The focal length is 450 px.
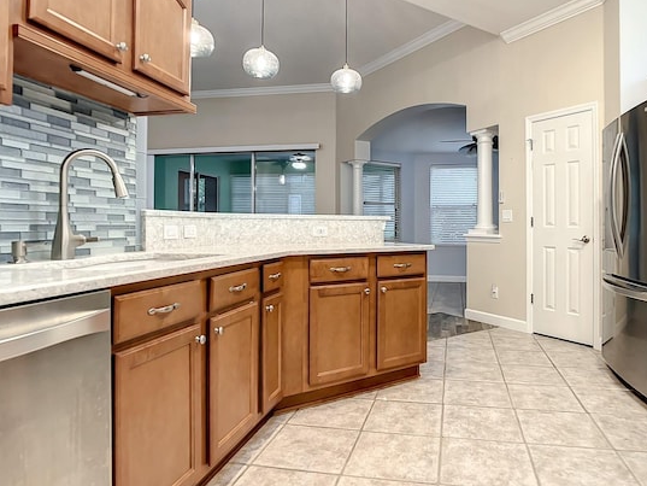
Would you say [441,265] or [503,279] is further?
[441,265]

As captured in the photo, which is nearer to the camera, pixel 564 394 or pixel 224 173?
pixel 564 394

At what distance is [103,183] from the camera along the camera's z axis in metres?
2.09

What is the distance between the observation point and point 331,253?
8.02 ft

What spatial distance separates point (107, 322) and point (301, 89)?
6363mm

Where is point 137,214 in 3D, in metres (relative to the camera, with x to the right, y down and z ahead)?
(-0.95, -0.15, 2.37)

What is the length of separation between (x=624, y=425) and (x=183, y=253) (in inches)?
92.7

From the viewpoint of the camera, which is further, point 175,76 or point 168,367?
point 175,76

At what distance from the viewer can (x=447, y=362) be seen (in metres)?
3.28

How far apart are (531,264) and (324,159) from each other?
3.75 m

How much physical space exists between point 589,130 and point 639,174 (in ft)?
4.65

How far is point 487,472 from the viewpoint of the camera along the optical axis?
1.79 metres

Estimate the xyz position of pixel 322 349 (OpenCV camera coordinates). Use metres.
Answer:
(0.00, 0.57, 2.45)

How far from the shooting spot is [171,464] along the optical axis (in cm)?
144

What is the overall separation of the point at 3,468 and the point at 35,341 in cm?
25

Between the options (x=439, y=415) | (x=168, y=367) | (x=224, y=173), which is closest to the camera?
(x=168, y=367)

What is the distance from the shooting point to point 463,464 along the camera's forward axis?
6.07ft

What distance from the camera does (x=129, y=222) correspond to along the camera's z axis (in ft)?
7.42

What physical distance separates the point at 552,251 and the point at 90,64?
3.76 metres

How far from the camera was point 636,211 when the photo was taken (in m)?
2.40

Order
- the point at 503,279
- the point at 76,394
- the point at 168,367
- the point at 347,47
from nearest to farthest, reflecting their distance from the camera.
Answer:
the point at 76,394 < the point at 168,367 < the point at 503,279 < the point at 347,47

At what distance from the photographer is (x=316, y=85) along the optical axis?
22.5ft

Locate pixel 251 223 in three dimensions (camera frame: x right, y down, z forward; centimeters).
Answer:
(-45, -12, 287)
